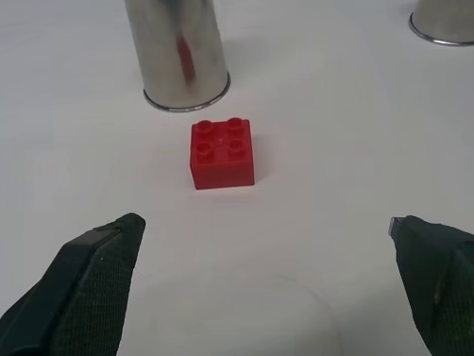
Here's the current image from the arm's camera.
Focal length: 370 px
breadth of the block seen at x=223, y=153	3.1 cm
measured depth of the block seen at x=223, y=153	18.3 cm
